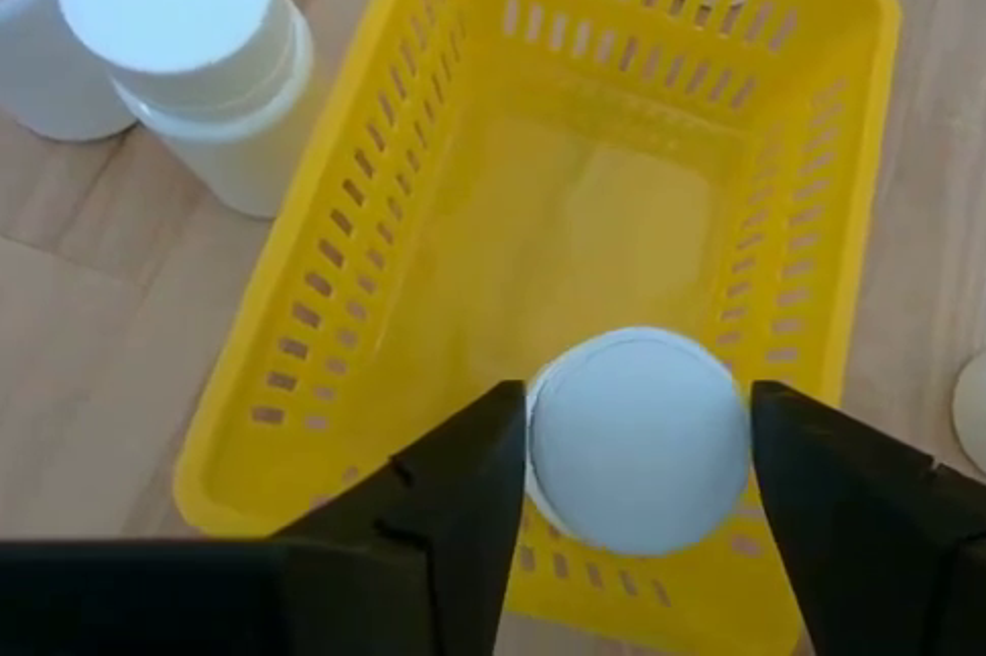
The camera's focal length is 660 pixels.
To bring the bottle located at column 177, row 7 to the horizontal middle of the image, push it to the right.
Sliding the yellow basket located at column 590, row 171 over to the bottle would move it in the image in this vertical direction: up.
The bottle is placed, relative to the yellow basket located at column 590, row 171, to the left in this shot.
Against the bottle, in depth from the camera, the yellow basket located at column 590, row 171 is farther.
